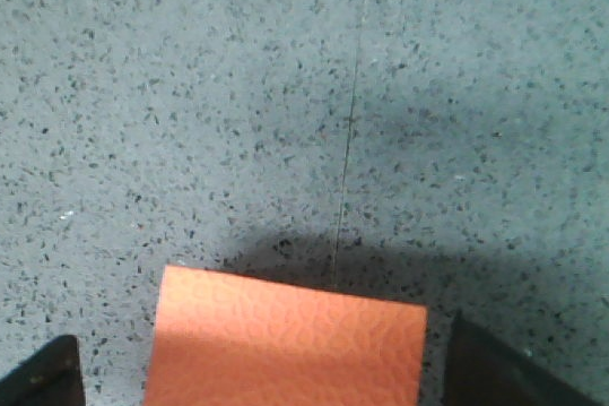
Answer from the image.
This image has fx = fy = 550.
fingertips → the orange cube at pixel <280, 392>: 0.009 meters
